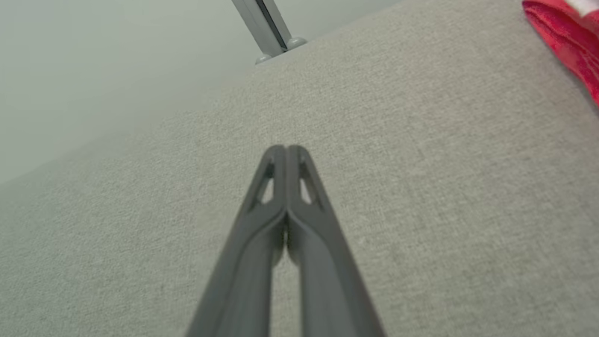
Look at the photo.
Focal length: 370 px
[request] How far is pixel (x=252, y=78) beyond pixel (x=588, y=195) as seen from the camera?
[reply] Approximately 22 cm.
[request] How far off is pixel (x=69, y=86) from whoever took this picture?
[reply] About 72 cm from the camera.
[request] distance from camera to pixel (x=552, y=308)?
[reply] About 14 cm.
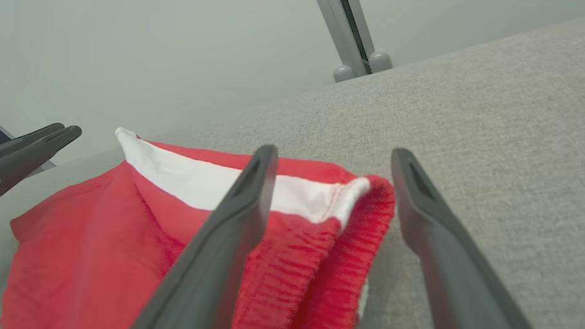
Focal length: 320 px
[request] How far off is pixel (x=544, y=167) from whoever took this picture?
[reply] About 13 cm from the camera.
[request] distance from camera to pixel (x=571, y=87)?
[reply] About 16 cm.
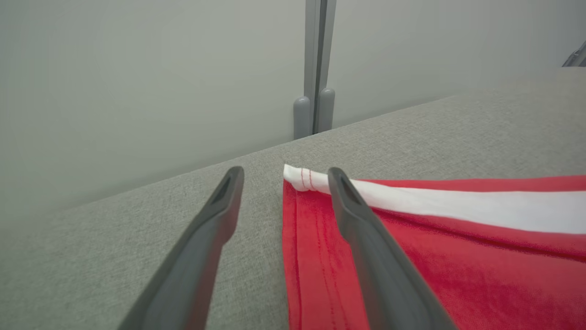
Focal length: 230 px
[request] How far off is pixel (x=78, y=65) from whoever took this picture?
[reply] About 32 cm from the camera.
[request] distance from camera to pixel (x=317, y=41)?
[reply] About 43 cm.
